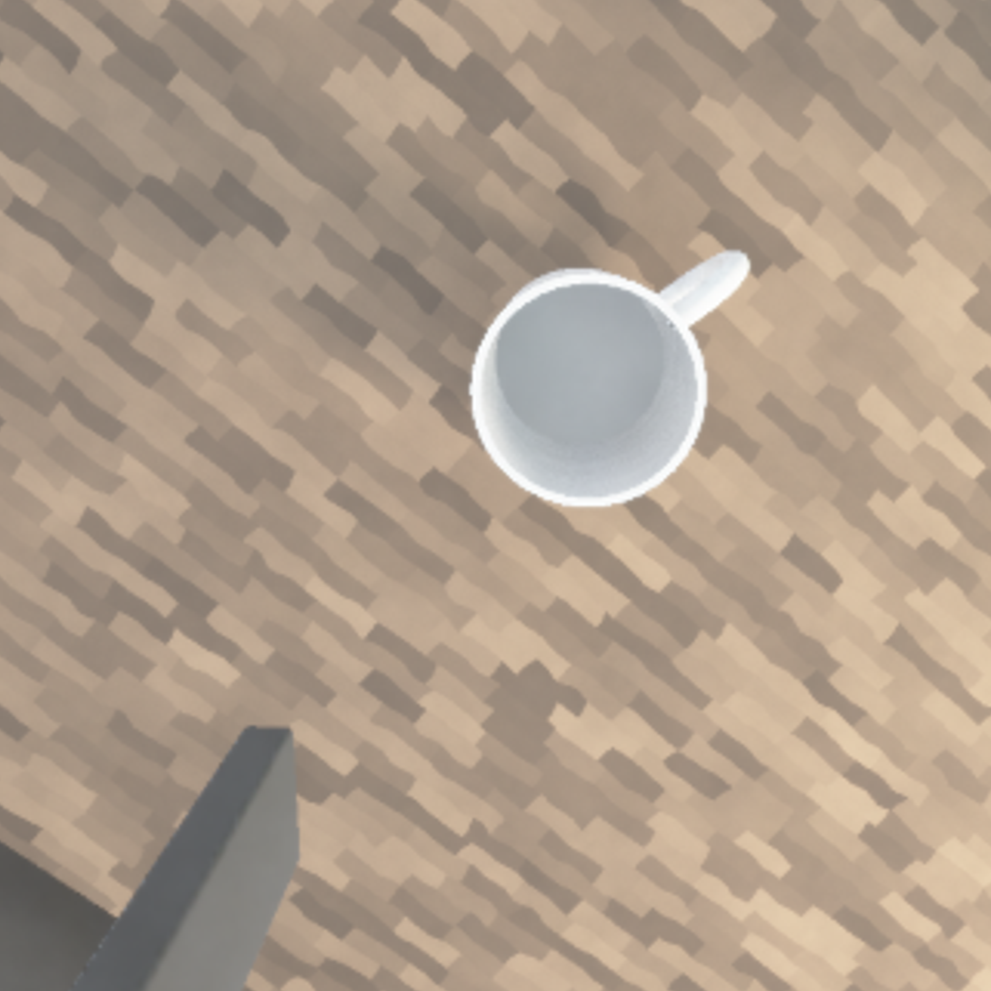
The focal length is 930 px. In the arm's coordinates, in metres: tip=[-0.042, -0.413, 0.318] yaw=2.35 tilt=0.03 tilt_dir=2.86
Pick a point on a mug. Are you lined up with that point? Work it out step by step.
Mug: pixel (597, 381)
Going straight down, the gripper lands at: (574, 382)
Error right in the picture ~ 0.011 m
Error up in the picture ~ 0.001 m
Picture right, in the arm's axes = (cos(yaw), sin(yaw)) = (cos(2.35), sin(2.35)) = (-0.703, 0.711)
Picture up, in the arm's axes = (-sin(yaw), cos(yaw)) = (-0.711, -0.703)
Move = error right * picture right + error up * picture up = 0.011 * (-0.703, 0.711) + 0.001 * (-0.711, -0.703) = (-0.008, 0.007) m
New position = tip + move = (-0.042, -0.413) + (-0.008, 0.007) = (-0.050, -0.406) m
Distance to move = sqrt((-0.008)**2 + 0.007**2) = 0.011 m
Lined up (within 0.02 m)? 0.011 < 0.02, so yes
